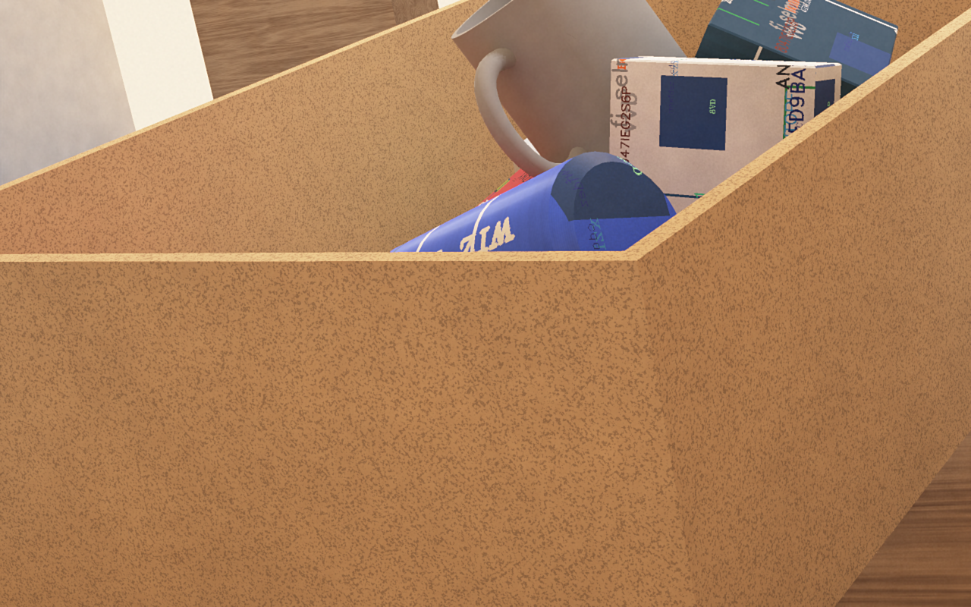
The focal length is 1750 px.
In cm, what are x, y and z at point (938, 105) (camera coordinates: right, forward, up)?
(18.9, 73.1, 8.2)

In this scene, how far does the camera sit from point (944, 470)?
29.03 inches

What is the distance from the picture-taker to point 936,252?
73.1 cm

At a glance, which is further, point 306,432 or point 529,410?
point 306,432

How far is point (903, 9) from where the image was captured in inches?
41.95

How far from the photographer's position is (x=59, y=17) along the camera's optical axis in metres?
5.852

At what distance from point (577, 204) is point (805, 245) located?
88 mm

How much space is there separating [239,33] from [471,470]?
309.3cm

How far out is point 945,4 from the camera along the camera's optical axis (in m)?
1.051

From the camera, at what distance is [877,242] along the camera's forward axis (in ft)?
2.220

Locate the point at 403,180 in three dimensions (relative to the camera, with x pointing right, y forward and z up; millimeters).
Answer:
(-51, 1075, 75)

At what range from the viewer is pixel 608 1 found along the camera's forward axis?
0.783 meters

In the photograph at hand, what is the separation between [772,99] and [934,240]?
9.7 centimetres

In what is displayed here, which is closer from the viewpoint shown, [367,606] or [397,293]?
[397,293]

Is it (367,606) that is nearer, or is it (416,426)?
(416,426)

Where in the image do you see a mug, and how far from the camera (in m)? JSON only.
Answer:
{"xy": [554, 70], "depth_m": 0.782}

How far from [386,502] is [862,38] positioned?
1.082 ft

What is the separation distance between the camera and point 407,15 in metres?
3.519
